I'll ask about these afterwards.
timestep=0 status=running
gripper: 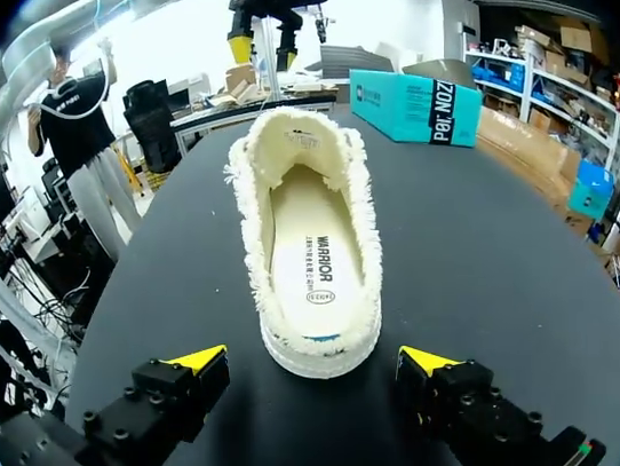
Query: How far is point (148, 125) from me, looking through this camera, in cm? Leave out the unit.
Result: 144.2
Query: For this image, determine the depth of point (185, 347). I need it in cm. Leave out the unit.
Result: 14.6
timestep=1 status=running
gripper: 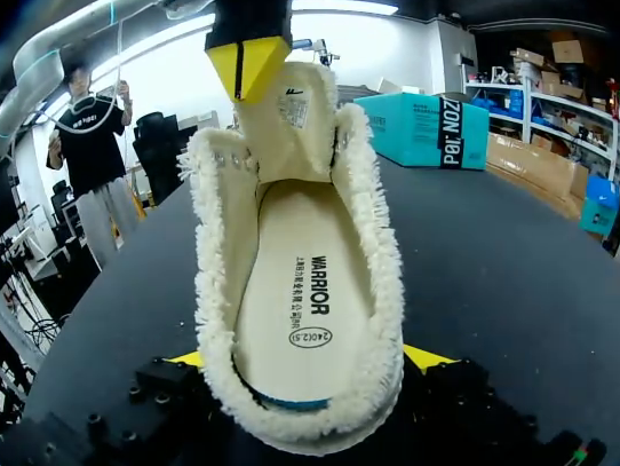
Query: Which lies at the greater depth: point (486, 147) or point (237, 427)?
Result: point (486, 147)
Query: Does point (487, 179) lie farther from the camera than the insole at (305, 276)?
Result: Yes.
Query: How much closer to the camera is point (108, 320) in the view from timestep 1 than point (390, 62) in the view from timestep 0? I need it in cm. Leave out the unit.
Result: 238.5
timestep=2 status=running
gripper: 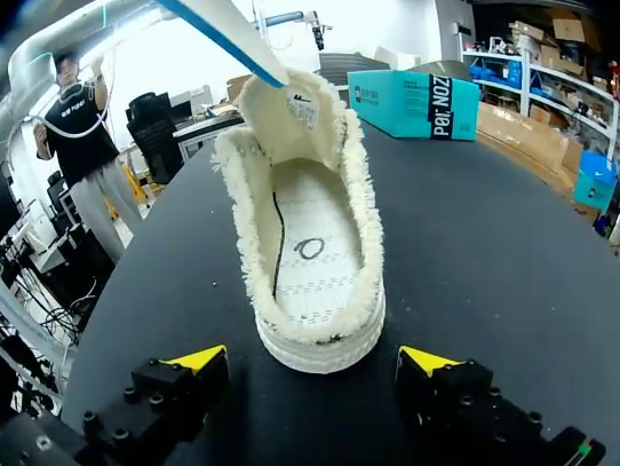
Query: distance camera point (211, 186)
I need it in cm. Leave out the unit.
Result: 34.0
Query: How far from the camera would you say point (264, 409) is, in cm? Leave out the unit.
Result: 10.5
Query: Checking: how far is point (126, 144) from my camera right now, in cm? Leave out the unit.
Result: 253.3
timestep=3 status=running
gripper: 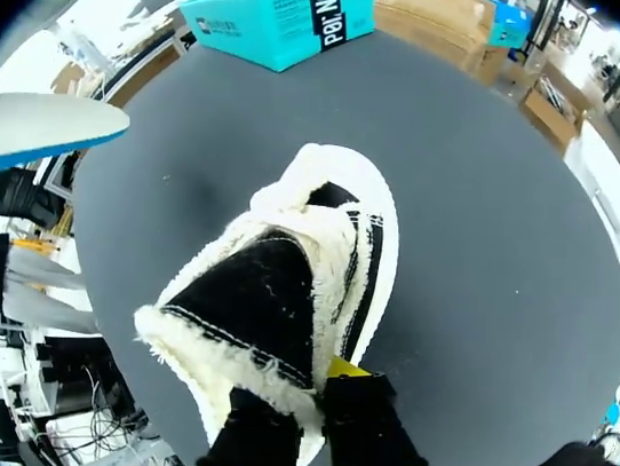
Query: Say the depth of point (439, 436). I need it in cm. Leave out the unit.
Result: 14.4
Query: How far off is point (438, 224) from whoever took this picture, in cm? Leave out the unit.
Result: 21.0
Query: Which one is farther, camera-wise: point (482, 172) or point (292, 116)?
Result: point (292, 116)
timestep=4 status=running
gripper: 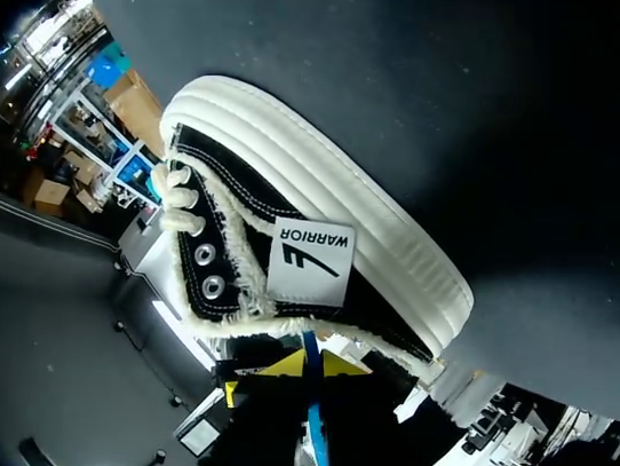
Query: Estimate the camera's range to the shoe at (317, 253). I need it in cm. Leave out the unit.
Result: 10.0
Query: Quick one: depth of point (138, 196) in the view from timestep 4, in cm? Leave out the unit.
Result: 226.8
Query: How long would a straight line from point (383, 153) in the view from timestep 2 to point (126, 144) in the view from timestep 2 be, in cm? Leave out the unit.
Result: 368.0
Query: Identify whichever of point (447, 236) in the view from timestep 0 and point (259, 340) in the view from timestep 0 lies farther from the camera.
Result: point (447, 236) in the view from timestep 0
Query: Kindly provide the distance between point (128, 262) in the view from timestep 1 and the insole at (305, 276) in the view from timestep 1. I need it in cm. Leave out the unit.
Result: 21.6
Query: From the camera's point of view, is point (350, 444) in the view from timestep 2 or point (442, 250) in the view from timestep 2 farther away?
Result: point (442, 250) in the view from timestep 2
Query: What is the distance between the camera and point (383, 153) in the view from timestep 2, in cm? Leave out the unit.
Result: 37.4
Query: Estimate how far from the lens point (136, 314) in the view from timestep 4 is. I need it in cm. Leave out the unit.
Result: 244.2
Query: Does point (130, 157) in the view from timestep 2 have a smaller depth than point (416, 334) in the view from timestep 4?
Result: No.
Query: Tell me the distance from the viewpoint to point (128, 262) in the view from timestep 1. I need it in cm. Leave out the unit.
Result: 20.2
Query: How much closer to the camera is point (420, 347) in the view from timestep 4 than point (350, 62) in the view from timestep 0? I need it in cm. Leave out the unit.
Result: 236.4
